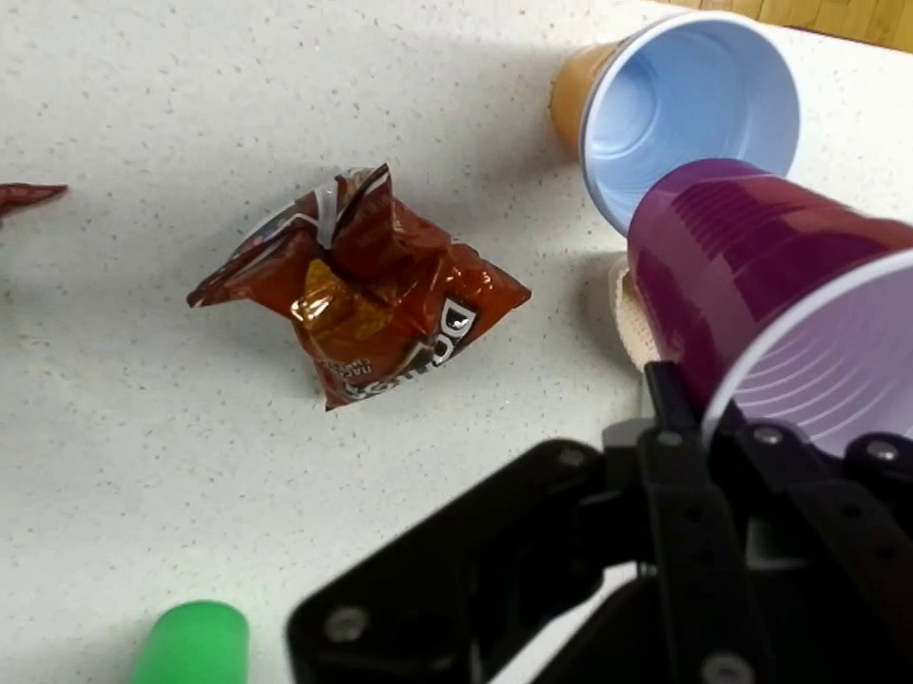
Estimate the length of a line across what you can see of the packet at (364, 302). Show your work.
Actual size ≈ 10.5 cm
Edge pixels: (269, 219), (438, 366)
Size in the image = √((438 - 269)² + (366 - 219)²) = 224 px
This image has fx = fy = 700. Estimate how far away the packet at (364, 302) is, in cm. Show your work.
Depth = focal length · actual size / size in the image = 700 · 10.5 / 224 = 32.8 cm
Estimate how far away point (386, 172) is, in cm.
29.5
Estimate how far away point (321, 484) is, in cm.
44.4
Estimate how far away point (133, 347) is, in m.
0.377
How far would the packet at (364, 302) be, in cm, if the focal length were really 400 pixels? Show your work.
Depth = focal length · actual size / size in the image = 400 · 10.5 / 224 = 18.8 cm
